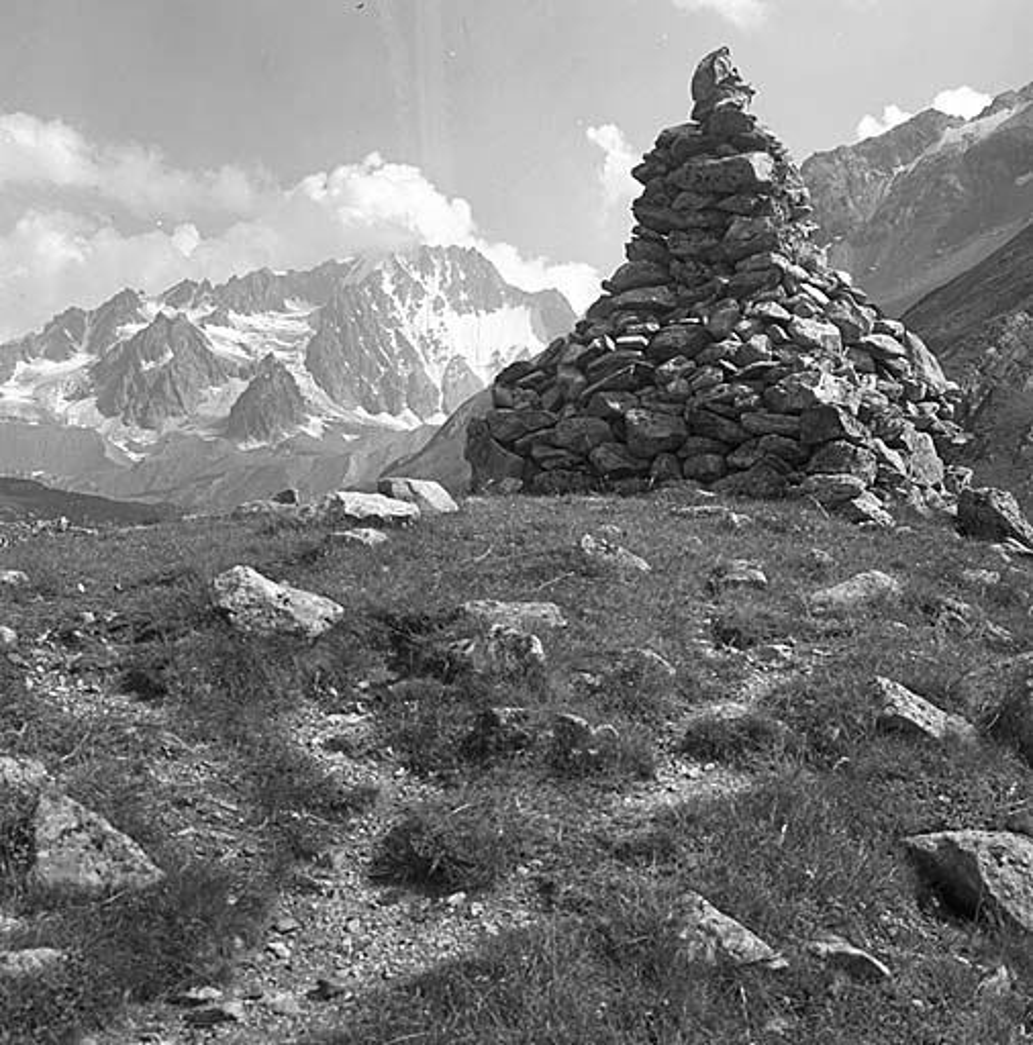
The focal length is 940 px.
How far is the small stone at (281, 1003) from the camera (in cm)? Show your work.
Edge pixels: (262, 1003), (299, 1003)
Real size ~ 30.4 cm
Apparent size = 299 - 262 = 37 px
Distance = focal length * real size / apparent size = 940 * 30.4 / 37 = 772.3 cm
